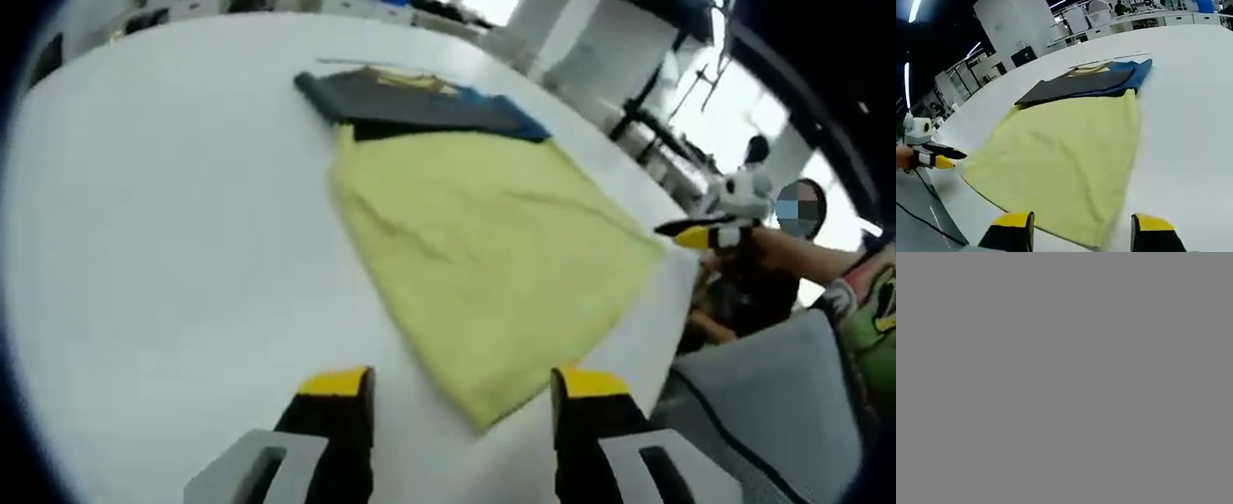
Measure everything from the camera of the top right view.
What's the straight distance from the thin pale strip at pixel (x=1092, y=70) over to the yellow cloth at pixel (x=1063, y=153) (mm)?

303mm

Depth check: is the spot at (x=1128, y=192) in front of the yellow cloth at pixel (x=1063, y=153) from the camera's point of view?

yes

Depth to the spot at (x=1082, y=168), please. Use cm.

Maybe 18.7cm.

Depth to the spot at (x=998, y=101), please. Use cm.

It's 68.3cm away.

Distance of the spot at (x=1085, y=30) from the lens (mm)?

Close to 2173mm.

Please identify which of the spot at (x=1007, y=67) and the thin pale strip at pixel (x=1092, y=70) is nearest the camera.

The thin pale strip at pixel (x=1092, y=70) is closest.

